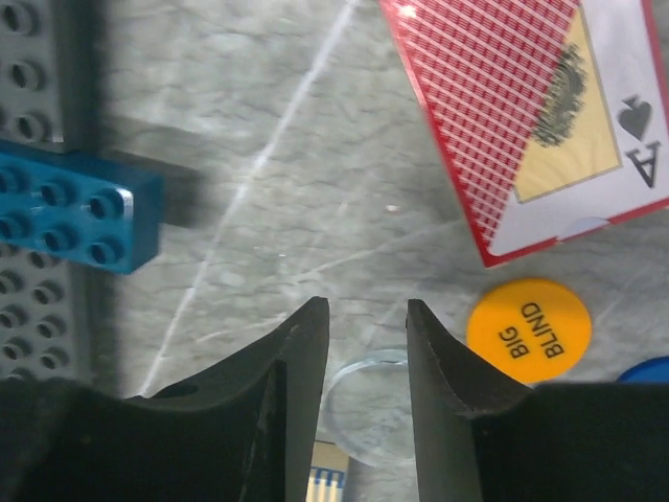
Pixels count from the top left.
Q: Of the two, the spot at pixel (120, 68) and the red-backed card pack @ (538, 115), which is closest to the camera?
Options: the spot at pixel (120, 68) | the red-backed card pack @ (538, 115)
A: the red-backed card pack @ (538, 115)
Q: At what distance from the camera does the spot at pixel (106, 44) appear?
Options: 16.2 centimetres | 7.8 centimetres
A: 16.2 centimetres
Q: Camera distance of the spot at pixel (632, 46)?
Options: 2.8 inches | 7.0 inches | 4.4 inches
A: 4.4 inches
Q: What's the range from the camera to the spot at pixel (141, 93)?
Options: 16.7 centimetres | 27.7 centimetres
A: 16.7 centimetres
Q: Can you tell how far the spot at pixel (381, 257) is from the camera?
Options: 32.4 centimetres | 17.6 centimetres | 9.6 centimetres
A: 17.6 centimetres
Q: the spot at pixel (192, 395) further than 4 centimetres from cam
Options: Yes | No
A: Yes
